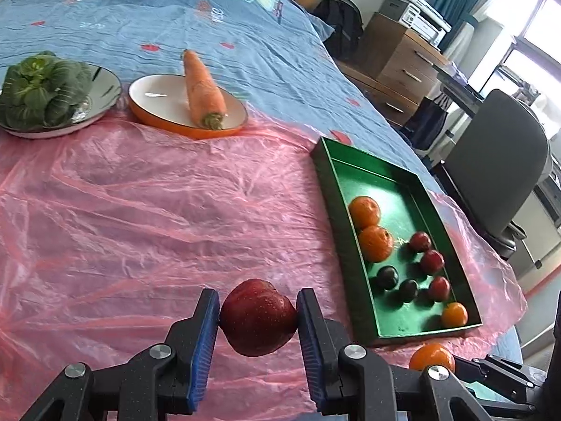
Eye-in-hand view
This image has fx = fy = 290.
(1) If the only one of the carrot and the dark red fruit at (257, 317) left unmoved is the one nearest the lens, is the dark red fruit at (257, 317) left unmoved?
Solution: yes
(2) Rebuilding this photo as paper cutout layers, should the carrot be placed in front of the dark red fruit at (257, 317)?
Solution: no
(3) If paint floods the photo upward from the bottom, does the dark red fruit at (257, 317) stay clear of it longer than the carrot?
Solution: no
(4) If your eyes travel up the frame, which of the dark red fruit at (257, 317) or the carrot is the final one they meet?
Solution: the carrot
